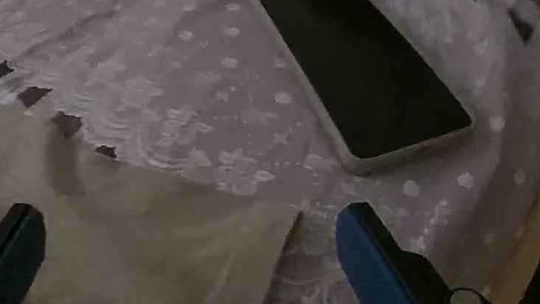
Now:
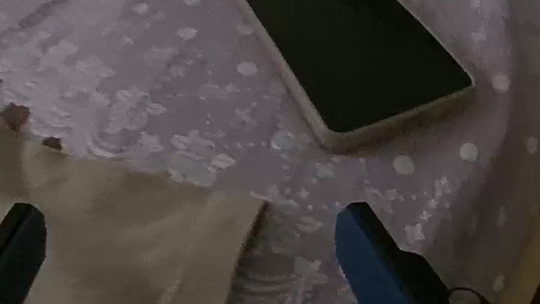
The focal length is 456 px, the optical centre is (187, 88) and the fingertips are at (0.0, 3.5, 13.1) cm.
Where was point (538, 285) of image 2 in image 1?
[521, 299]
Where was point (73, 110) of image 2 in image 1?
[126, 123]
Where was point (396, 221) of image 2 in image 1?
[403, 234]
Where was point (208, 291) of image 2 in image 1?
[253, 283]
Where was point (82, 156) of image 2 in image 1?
[137, 165]
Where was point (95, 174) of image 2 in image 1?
[150, 181]
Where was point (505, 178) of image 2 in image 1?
[495, 205]
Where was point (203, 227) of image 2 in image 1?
[249, 230]
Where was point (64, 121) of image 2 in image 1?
[116, 132]
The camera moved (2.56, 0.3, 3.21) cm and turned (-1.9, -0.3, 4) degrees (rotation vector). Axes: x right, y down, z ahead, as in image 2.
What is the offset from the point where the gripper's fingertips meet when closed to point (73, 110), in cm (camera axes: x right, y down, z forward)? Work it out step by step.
In image 1: (126, 123)
Lens distortion: small
With the camera's turn undone = (126, 123) rotated by (1.9, 0.3, -4) degrees = (131, 112)
Disparity in x = 131 - 73 = 58 px
Pixels from centre = 131 - 187 = -56 px
Depth = (focal length * move right - pixels from centre * move ahead) / disparity = (456 * 2.56 - (-56) * 3.21) / 58 = (1167.36 - (-179.76)) / 58 = 1347.12 / 58 = 23.2 cm
Right of the camera = (x - centre x) * depth / focal length = (73 - 187) * 23.2 / 456 = -5.8 cm
Down from the camera = (y - centre y) * depth / focal length = (110 - 88) * 23.2 / 456 = 1.1 cm
From the fingertips = (right, down, depth) - fingertips = (-5.8, 1.1, 23.2) - (0.0, 3.5, 13.1) = (-5.8, -2.4, 10.1) cm
If I closed now, would that point be between the fingertips? no
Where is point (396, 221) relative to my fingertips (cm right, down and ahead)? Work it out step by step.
In image 1: (403, 234)
Lens distortion: too large to triangulate
Depth: about 14.8 cm
Right of the camera: about 7.6 cm
Down from the camera: about 4.8 cm
From the fingertips = (right, down, depth) - fingertips = (7.6, 4.8, 14.8) - (0.0, 3.5, 13.1) = (7.6, 1.3, 1.7) cm
If I closed now, would that point be between the fingertips? no
